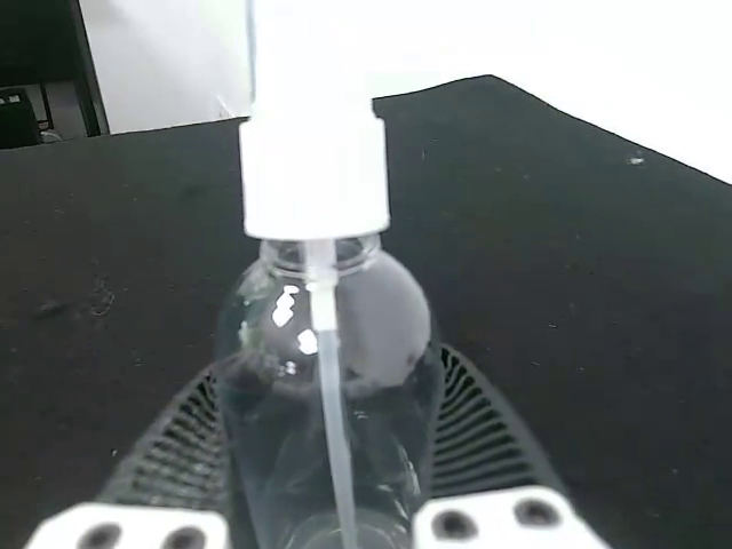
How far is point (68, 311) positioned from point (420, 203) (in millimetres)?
167

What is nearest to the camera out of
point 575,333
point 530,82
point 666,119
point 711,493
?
point 711,493

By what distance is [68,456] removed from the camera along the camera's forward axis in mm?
161

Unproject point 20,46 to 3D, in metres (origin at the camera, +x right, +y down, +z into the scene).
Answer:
(-0.823, -0.542, 1.258)

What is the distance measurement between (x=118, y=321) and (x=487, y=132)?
0.239 m

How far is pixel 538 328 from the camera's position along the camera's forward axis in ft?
0.672

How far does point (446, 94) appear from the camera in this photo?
1.203 feet

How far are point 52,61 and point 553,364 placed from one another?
4.877 ft

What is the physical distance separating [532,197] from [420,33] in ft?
1.114

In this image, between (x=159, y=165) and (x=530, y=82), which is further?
(x=530, y=82)

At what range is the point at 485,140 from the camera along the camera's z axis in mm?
319

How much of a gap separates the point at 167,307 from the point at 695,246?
240 mm

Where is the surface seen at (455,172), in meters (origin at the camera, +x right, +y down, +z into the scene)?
(0.054, -0.055, 0.291)

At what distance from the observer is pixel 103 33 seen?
1279mm

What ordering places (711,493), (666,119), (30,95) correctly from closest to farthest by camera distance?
(711,493), (666,119), (30,95)

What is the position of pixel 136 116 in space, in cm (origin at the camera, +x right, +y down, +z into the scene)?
(-60.4, -41.7, 141.6)

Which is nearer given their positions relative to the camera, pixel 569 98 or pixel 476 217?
pixel 476 217

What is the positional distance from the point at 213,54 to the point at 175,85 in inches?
10.60

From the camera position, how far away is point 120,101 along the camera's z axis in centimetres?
137.9

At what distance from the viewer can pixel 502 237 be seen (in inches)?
9.78

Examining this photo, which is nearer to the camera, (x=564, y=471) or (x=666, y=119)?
(x=564, y=471)

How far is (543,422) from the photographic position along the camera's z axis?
0.173 m

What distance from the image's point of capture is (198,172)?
0.285 m
